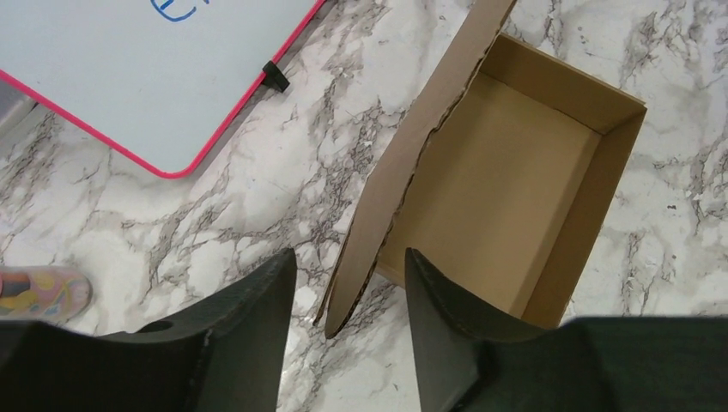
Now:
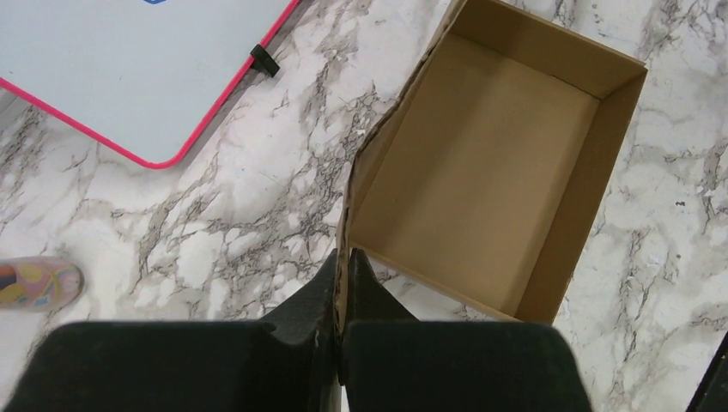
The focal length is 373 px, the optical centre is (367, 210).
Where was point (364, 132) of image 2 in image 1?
[371, 143]
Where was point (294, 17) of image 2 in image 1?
[302, 38]
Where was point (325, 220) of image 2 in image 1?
[335, 227]
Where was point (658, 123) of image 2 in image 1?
[645, 133]
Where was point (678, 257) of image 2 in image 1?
[674, 258]
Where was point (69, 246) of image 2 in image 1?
[78, 257]
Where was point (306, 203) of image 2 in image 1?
[317, 212]
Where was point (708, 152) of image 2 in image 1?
[693, 159]
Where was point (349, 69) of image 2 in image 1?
[355, 85]
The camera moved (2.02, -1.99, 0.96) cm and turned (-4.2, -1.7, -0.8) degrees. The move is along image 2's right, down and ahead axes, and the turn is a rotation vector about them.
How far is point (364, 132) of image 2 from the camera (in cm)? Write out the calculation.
Same point in image 1: (371, 143)
Lens distortion: small
Corrected for the turn = (371, 143) rotated by (4.2, 1.7, 0.8) degrees = (383, 114)
Disparity in x = 383 - 364 = 19 px
Pixels from centre = 383 - 367 = 16 px
Depth = (focal length · move right - pixels from centre · move ahead) / disparity = (373 · 2.02 - 16 · 0.96) / 19 = (753.46 - 15.36) / 19 = 738.1 / 19 = 38.8 cm
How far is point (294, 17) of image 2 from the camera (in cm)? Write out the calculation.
Same point in image 1: (302, 38)
Lens distortion: small
Corrected for the turn = (302, 38) rotated by (4.2, 1.7, 0.8) degrees = (314, 4)
Disparity in x = 314 - 294 = 20 px
Pixels from centre = 314 - 367 = -53 px
Depth = (focal length · move right - pixels from centre · move ahead) / disparity = (373 · 2.02 - (-53) · 0.96) / 20 = (753.46 - (-50.88)) / 20 = 804.34 / 20 = 40.2 cm
